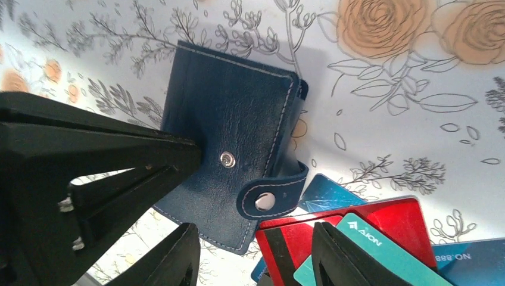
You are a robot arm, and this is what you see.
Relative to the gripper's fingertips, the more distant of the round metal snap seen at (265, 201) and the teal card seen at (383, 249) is the teal card.
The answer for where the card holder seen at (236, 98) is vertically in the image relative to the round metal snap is up.
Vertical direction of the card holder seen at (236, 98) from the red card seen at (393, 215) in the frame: up
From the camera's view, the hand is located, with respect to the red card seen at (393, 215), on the left.
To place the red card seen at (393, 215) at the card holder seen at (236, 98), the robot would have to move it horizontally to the left in the image.
